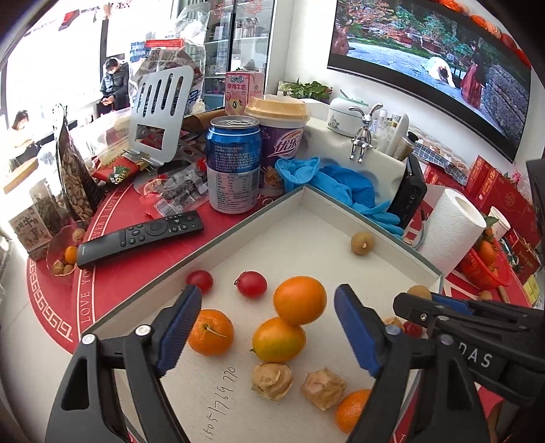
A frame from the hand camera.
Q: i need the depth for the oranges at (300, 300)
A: 0.115 m
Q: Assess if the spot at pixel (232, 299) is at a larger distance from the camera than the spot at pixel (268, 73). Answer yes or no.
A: no
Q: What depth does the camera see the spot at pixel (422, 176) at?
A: 0.229 m
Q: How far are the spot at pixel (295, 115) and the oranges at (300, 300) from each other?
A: 0.195 m
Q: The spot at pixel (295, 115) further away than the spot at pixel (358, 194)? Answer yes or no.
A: no
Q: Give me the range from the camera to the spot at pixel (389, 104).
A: 1.272 m
